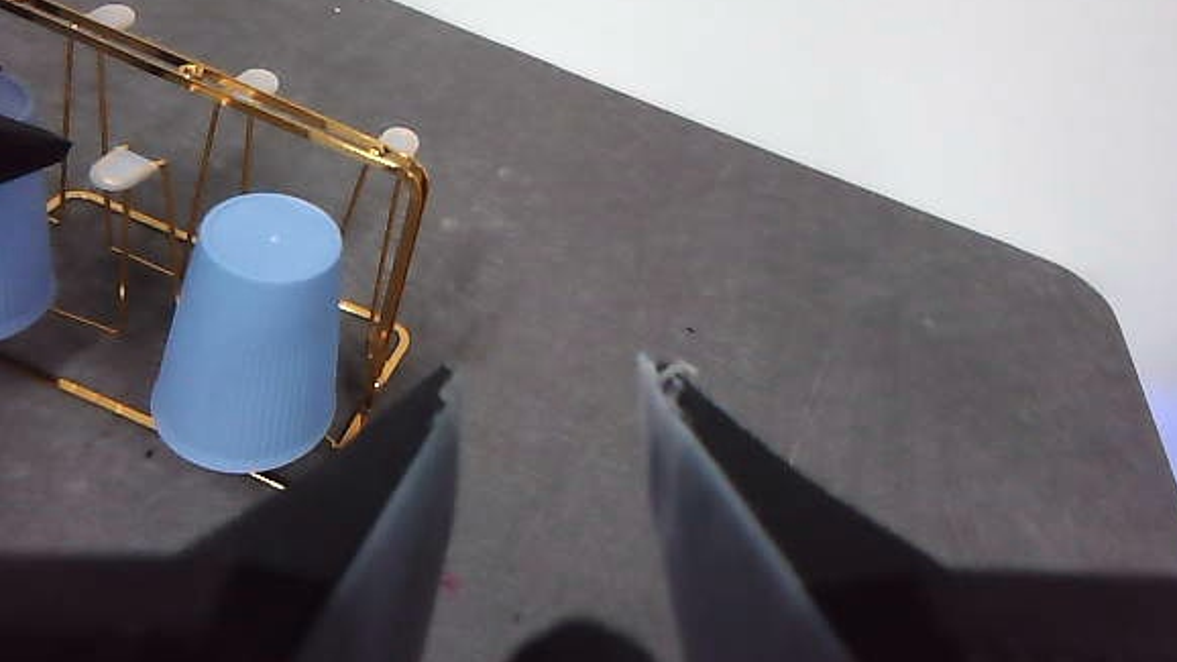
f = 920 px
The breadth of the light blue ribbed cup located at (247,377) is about 6.6 cm.
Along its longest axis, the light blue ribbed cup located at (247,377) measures 12.4 cm.
